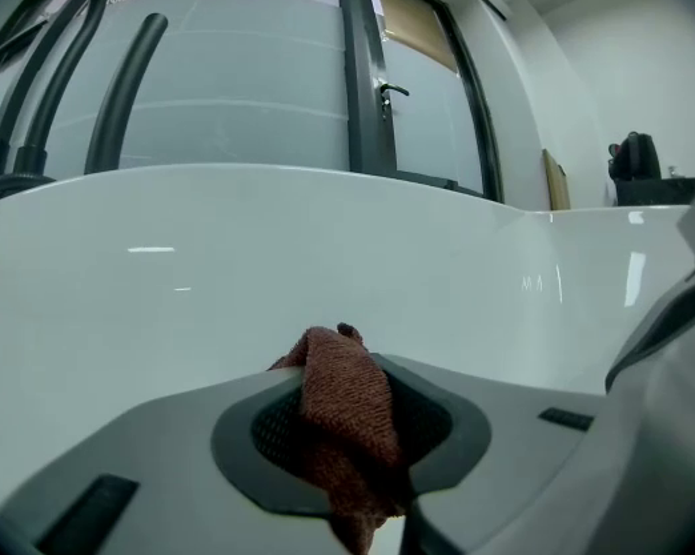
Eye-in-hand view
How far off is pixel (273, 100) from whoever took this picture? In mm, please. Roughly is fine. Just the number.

522

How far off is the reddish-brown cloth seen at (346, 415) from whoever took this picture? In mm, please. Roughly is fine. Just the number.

61

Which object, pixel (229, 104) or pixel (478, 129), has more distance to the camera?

pixel (478, 129)

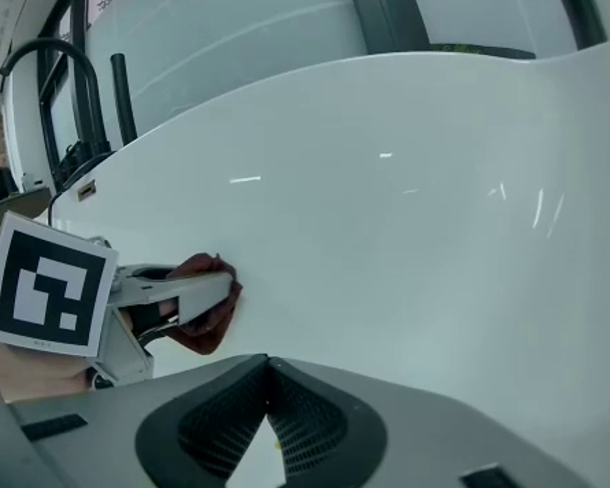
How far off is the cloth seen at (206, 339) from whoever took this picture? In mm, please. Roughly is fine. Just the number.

186

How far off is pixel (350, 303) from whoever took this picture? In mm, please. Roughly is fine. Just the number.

198

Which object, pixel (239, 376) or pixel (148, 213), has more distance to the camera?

pixel (148, 213)

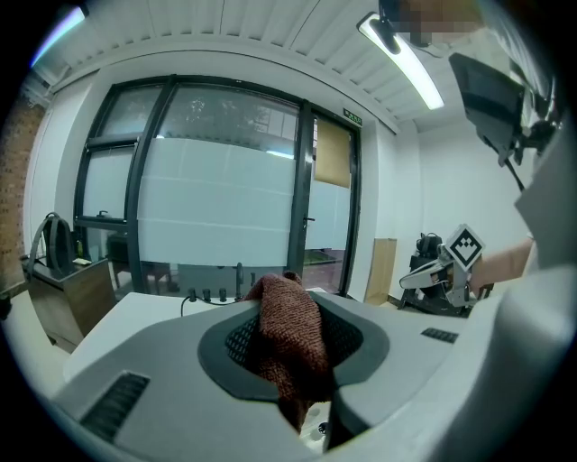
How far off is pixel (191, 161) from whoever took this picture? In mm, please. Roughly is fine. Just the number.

1014

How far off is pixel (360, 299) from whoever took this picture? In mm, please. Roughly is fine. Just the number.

1609

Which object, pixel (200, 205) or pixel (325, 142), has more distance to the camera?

pixel (325, 142)

